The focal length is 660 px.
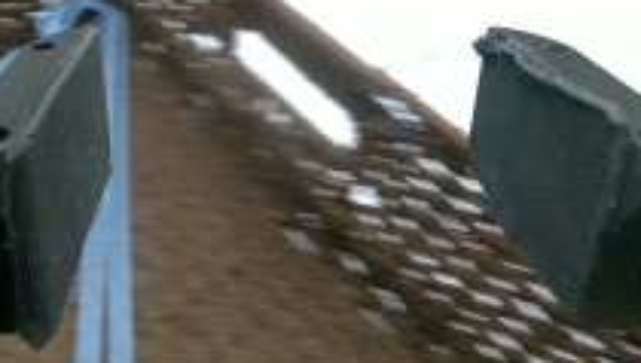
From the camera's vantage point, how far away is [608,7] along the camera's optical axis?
19.19 inches

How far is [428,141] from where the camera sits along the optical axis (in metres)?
0.240

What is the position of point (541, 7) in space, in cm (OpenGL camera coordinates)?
(15.4, 12.3, -47.7)

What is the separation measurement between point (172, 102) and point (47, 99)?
0.956 feet

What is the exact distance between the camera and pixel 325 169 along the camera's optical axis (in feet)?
0.959

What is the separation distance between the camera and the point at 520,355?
24.8 centimetres

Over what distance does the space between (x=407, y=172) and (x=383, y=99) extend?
0.030 metres

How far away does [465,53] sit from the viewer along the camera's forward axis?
0.438 meters

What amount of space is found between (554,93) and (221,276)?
0.234 m

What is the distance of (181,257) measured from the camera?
311 millimetres

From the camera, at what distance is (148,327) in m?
0.287

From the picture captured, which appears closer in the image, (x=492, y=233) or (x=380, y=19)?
(x=492, y=233)

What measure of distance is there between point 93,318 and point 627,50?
0.378 metres

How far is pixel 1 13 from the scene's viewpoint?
37.0 centimetres

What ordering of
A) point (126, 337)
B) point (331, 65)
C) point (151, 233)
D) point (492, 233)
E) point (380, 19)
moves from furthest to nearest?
point (380, 19), point (151, 233), point (126, 337), point (331, 65), point (492, 233)

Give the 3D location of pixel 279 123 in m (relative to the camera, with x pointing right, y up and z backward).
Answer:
(-0.019, 0.027, -0.305)

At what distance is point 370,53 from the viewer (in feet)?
1.401

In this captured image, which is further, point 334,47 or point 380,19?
point 380,19

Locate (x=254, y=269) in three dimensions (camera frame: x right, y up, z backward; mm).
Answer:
(-31, -41, -312)

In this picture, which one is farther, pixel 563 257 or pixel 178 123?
pixel 178 123

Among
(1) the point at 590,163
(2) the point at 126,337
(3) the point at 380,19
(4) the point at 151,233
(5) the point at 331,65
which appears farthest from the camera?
(3) the point at 380,19

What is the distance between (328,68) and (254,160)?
0.295 feet

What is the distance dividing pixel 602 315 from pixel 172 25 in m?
0.299
